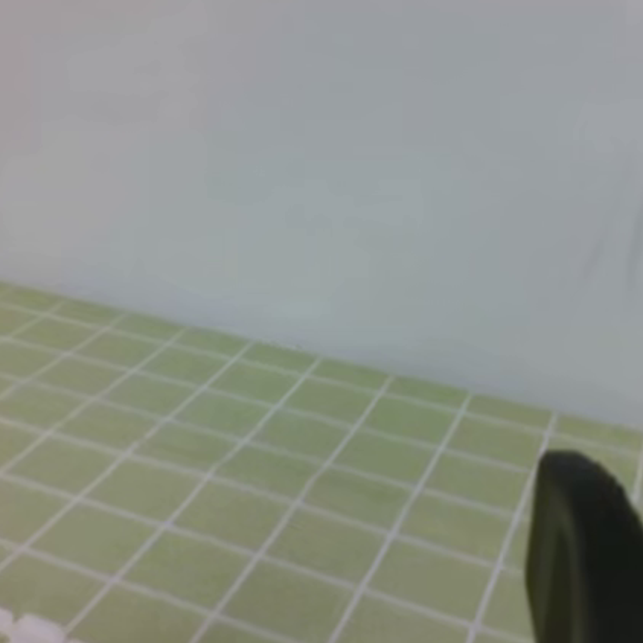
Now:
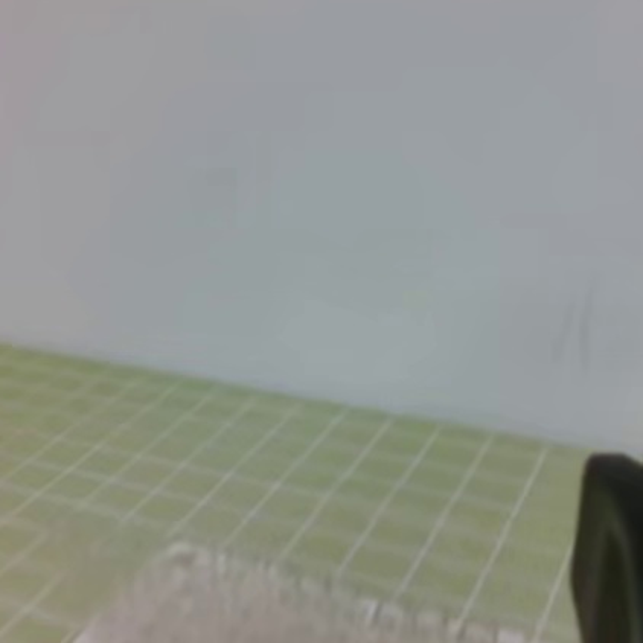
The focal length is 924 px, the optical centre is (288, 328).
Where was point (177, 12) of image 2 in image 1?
out of view
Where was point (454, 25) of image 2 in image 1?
out of view
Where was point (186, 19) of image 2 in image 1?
out of view
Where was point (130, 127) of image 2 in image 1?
out of view
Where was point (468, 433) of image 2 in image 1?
[440, 395]
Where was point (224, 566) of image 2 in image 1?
out of view
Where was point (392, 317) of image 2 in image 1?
[339, 212]
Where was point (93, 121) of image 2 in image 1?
out of view
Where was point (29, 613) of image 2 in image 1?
out of view
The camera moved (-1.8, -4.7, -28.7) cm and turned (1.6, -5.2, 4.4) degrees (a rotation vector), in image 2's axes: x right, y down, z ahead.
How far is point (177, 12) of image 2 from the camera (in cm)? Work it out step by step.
Match in image 1: out of view, so can't triangulate
Depth by eye ≈ 78.8 cm
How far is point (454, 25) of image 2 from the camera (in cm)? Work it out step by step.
Match in image 1: out of view, so can't triangulate
Depth by eye ≈ 69.7 cm
